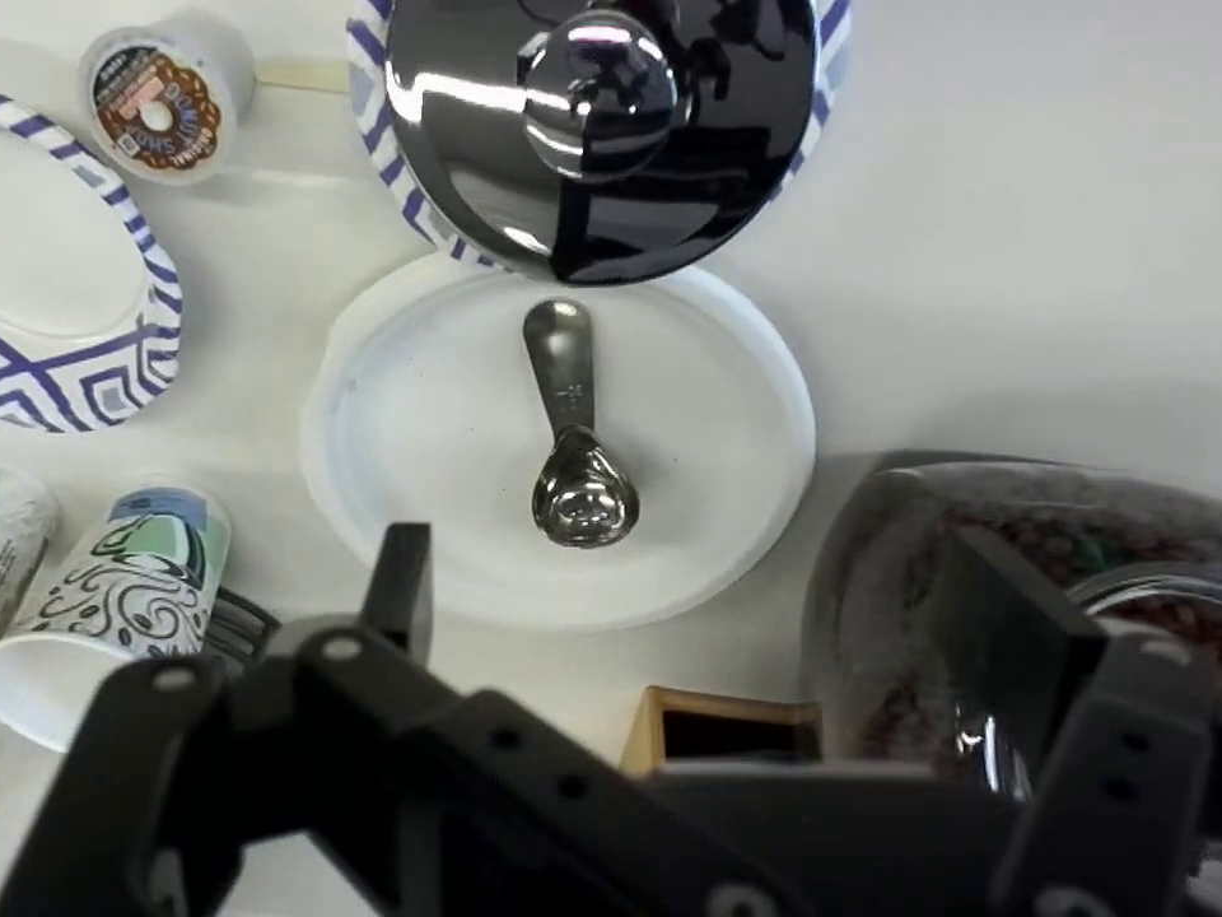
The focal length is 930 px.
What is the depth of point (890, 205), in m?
0.34
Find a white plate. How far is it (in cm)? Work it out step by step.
Location: (425, 422)
Opposite edges: (304, 434), (812, 457)
Size in pixels = √((812 − 304)² + (457 − 434)²) = 509 px
Real size ≈ 22.0 cm
Distance from the camera = focal length × real size ÷ size in pixels = 930 × 22.0 ÷ 509 = 40.2 cm
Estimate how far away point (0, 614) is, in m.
0.43
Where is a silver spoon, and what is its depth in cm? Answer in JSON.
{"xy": [583, 498], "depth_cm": 41.1}
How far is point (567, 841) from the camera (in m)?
0.08
